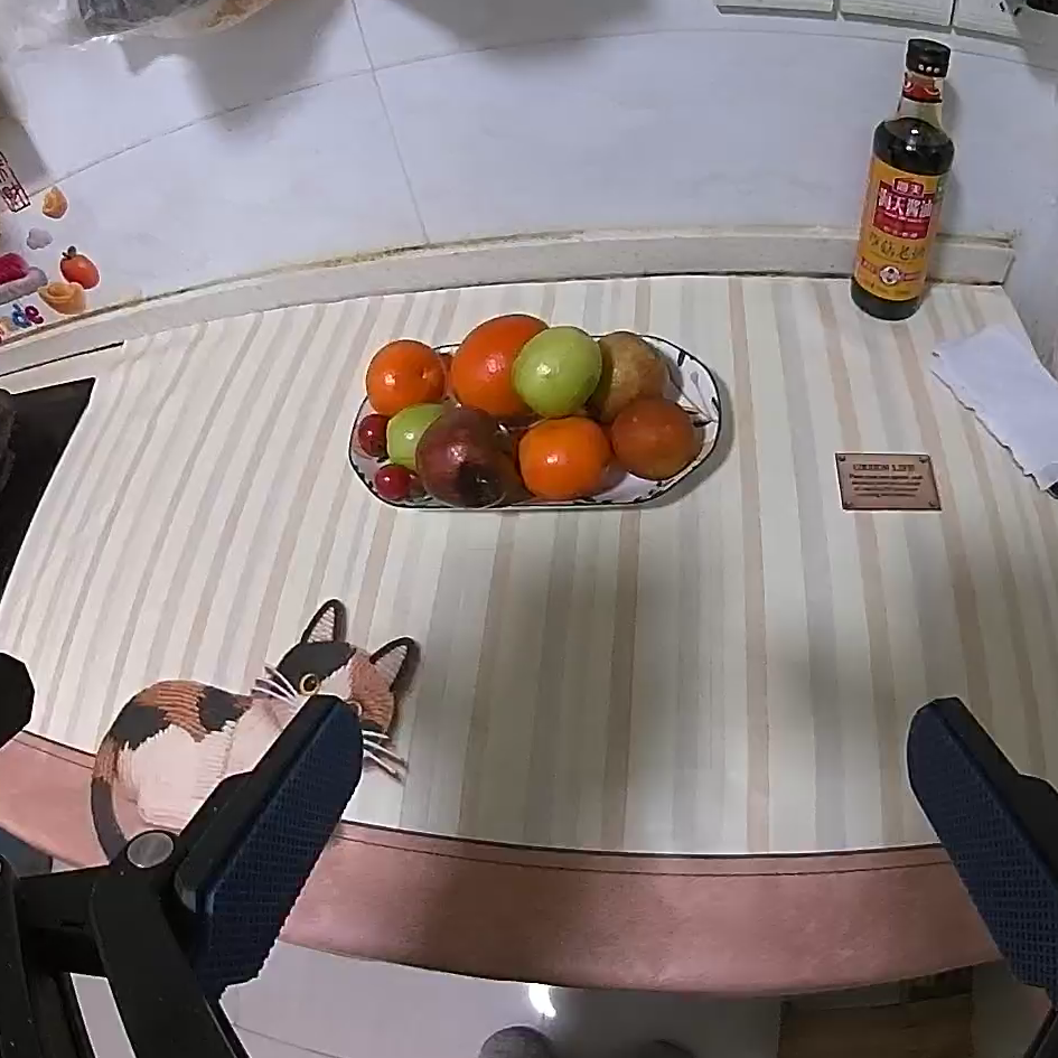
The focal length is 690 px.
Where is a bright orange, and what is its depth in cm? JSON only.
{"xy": [565, 458], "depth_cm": 43.6}
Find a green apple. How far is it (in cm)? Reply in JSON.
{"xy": [559, 362], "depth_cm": 42.7}
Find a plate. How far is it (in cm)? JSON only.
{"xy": [695, 387], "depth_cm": 50.5}
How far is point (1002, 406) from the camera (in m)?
0.485
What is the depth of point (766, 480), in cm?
48.1
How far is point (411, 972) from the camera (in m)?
0.937
